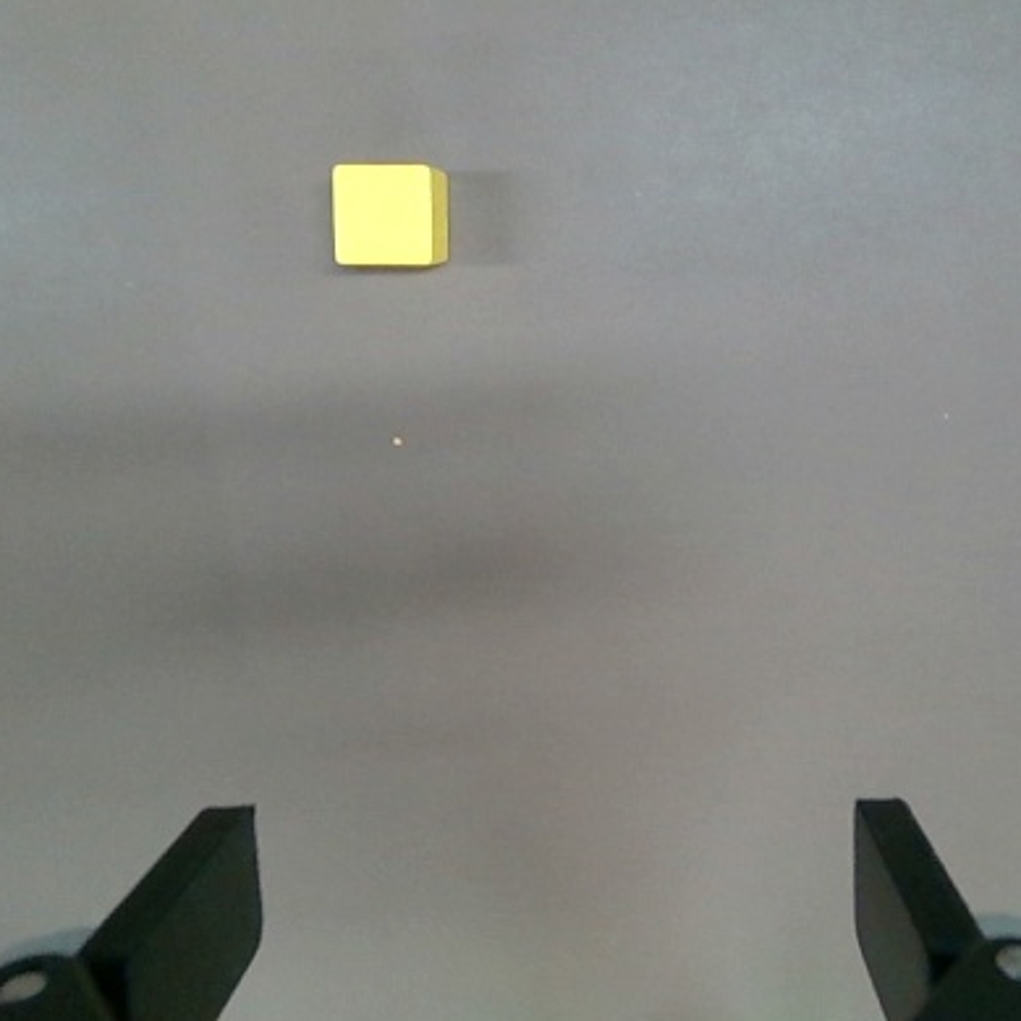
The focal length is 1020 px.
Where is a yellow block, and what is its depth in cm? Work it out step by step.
Pixel: (388, 205)
Opposite edges: (333, 215), (446, 215)
Apparent size = 446 - 333 = 113 px
True size ~ 5.6 cm
Distance from the camera = focal length * true size / apparent size = 1020 * 5.6 / 113 = 50.5 cm
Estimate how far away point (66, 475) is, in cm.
59.1
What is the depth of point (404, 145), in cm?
55.0
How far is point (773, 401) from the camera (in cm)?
57.5
